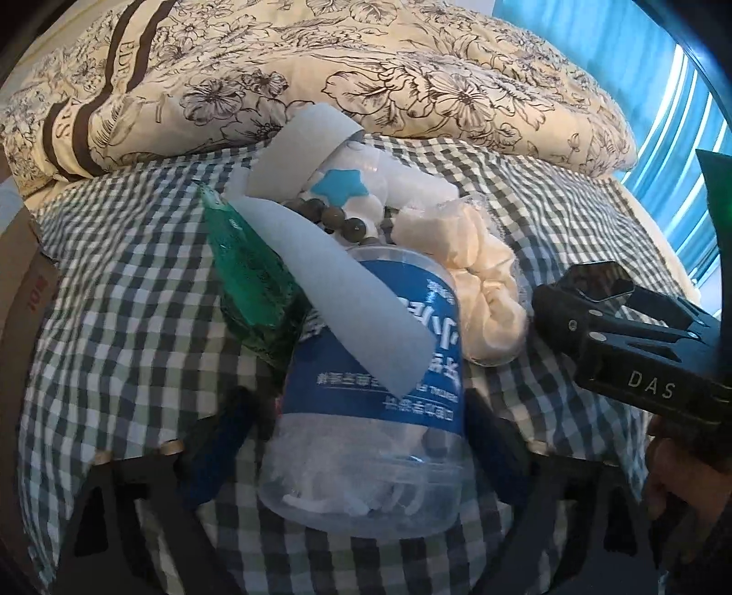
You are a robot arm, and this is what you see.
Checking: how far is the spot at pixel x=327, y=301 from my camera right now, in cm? The depth is 6.4 cm.
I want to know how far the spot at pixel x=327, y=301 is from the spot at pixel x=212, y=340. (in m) Estimated: 0.088 m.
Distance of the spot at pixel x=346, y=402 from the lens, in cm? Depth: 6.4 cm.
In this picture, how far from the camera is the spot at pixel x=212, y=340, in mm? It's about 125 mm away.
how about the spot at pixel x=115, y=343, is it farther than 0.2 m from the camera no
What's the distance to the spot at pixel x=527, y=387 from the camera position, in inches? I'd estimate 4.9 in.
